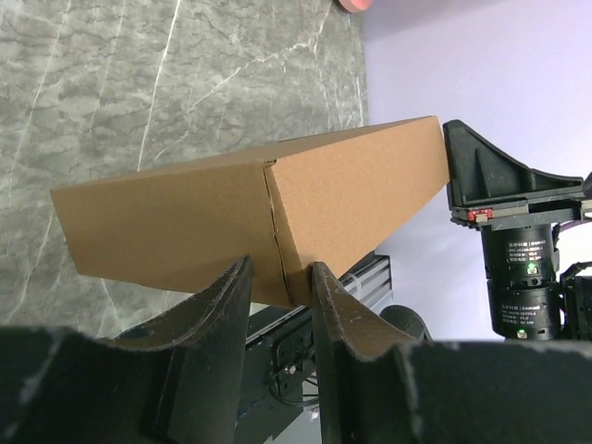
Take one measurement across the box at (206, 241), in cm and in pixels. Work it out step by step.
Real span ≈ 26.1 cm
Opposite edges: (78, 269), (435, 193)
Span in the image = √((435 - 78)² + (269 - 193)²) = 365 px
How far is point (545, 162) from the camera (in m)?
0.56
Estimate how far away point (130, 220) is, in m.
0.19
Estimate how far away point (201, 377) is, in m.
0.07
